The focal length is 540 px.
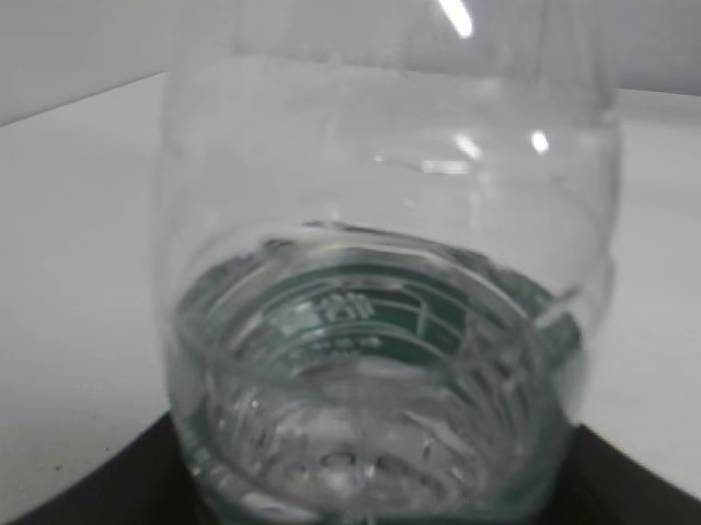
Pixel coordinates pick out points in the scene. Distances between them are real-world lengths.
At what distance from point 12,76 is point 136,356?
32.5 cm

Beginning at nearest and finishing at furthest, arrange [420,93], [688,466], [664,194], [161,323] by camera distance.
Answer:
[688,466] → [161,323] → [664,194] → [420,93]

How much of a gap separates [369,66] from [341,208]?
0.691 ft

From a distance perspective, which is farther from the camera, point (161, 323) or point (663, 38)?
point (663, 38)

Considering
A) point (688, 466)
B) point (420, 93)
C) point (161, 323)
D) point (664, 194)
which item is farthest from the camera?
point (420, 93)

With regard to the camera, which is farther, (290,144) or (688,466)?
(290,144)

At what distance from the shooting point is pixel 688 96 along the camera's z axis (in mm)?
548

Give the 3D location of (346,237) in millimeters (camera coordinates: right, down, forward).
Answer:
(-2, -3, 274)

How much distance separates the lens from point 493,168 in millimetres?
365

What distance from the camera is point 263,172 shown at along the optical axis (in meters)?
0.342

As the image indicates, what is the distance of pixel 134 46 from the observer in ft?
1.707

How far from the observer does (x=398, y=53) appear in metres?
0.479

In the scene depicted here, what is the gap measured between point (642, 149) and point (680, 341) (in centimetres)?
23.9

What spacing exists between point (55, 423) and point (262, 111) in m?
0.287

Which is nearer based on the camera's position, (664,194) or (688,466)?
(688,466)

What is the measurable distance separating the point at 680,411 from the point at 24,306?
0.250 m

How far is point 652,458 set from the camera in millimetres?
166

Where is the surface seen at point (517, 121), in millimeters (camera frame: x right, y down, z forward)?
(134, -99, 435)

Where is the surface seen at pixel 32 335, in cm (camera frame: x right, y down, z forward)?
(-12.2, 3.5, 20.9)

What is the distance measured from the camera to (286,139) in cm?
38.2

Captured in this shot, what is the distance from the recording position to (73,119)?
1.401 ft

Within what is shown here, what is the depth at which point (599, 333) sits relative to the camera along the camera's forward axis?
0.218m

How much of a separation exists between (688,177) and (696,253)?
112 millimetres
